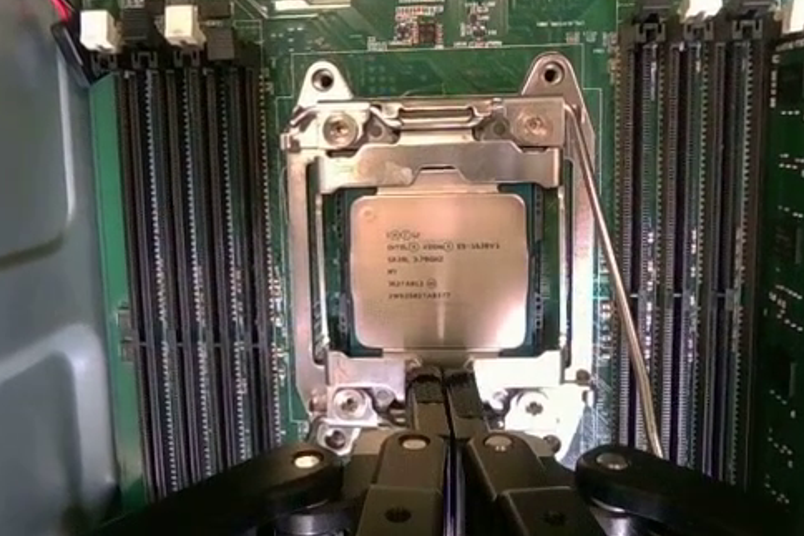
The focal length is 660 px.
### The thin metal lever located at (625, 316) is how far from the cpu located at (436, 271)?
0.048 metres

### The cpu width?
0.044 metres

